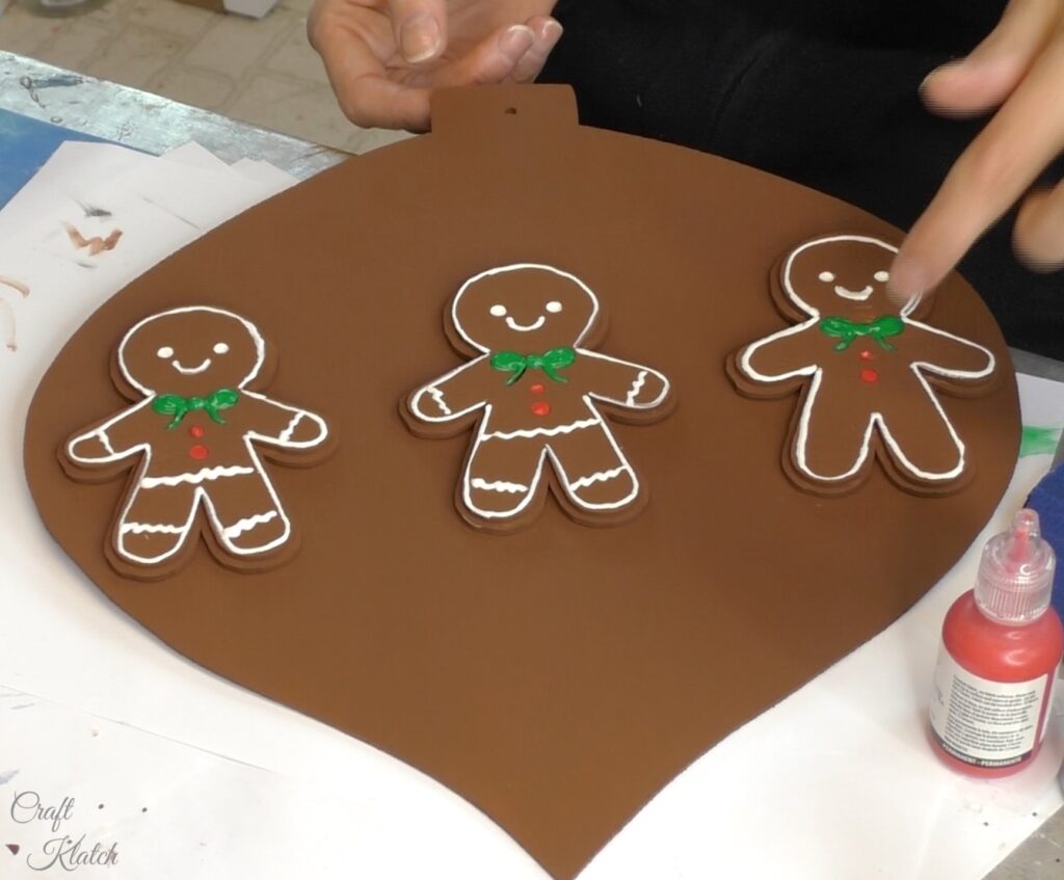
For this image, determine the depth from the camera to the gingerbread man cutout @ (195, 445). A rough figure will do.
Approx. 63 centimeters.
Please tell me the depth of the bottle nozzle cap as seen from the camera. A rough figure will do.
Approx. 54 centimeters.
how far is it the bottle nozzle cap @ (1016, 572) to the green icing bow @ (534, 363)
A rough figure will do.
Approx. 17 centimeters.
